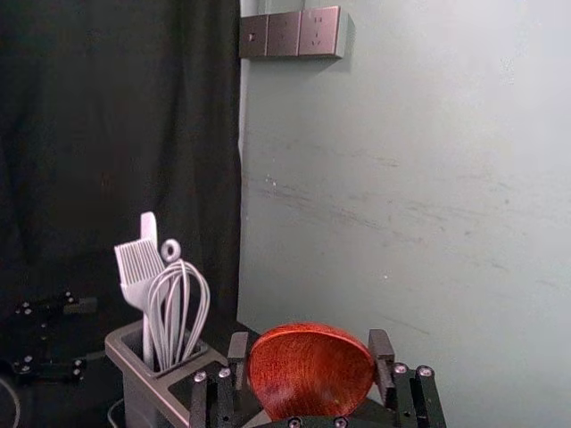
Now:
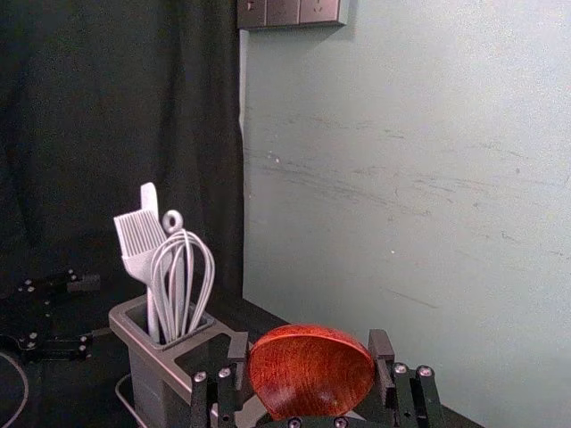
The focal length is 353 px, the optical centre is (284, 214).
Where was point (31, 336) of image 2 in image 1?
[26, 359]
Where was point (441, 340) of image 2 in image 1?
[433, 366]
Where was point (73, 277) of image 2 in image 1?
[70, 300]
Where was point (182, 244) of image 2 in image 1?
[179, 274]
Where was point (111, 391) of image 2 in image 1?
[102, 417]
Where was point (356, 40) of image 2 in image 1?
[351, 73]
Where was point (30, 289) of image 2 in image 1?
[27, 311]
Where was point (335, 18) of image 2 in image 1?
[333, 51]
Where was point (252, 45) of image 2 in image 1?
[252, 74]
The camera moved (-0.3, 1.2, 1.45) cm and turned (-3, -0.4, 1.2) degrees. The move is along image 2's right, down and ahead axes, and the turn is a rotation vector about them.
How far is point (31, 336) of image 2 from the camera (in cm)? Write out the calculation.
Match in image 1: (26, 359)
Lens distortion: small
Corrected for the turn = (26, 359) rotated by (3, 0.4, -1.2) degrees = (38, 342)
Disparity in x = 38 - 31 = 7 px, too small to triangulate
Depth: about 33.0 cm
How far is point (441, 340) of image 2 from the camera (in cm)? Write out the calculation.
Match in image 1: (433, 366)
Lens distortion: small
Corrected for the turn = (433, 366) rotated by (3, 0.4, -1.2) degrees = (436, 342)
Disparity in x = 436 - 441 = -5 px, too small to triangulate
Depth: about 72.0 cm
